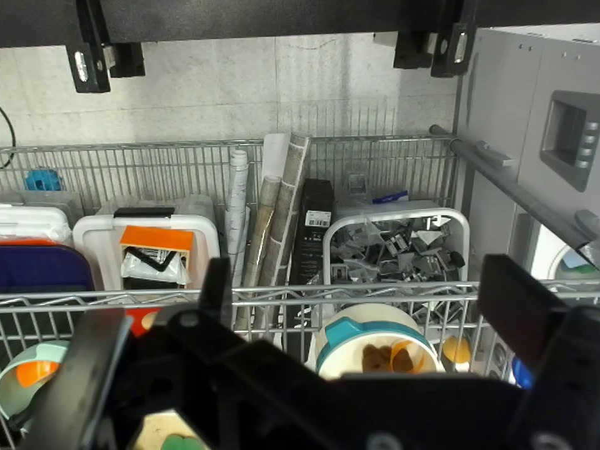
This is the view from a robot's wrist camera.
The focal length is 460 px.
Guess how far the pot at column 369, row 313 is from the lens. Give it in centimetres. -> around 48.0 cm
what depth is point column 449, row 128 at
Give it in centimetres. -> around 114.9 cm
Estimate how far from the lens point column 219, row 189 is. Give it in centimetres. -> around 108.6 cm
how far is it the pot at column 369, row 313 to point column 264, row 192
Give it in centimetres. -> around 60.2 cm
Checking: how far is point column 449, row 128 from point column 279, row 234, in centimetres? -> around 50.3 cm
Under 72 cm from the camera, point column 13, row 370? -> yes
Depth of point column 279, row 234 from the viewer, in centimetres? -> around 103.3 cm
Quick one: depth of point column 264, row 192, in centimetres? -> around 103.8 cm
